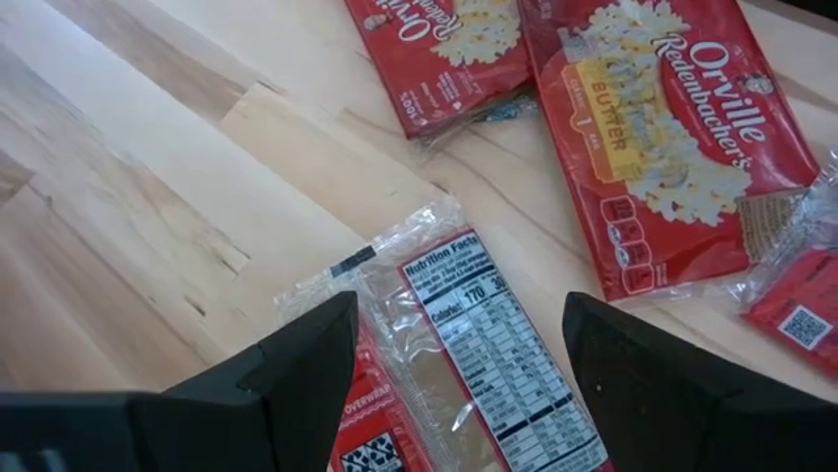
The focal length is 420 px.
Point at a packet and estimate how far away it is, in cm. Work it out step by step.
Pixel: (690, 165)
Opposite edges: (561, 162), (777, 90)
Apparent size = sqrt((777 - 561)^2 + (162 - 90)^2) = 228 px
Actual size: about 10.4 cm
Depth = focal length * actual size / apparent size = 420 * 10.4 / 228 = 19.2 cm
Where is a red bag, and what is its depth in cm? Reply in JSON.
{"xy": [447, 50], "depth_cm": 23.1}
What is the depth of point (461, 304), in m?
0.191
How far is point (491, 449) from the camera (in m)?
0.171
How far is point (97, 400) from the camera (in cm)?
3.3
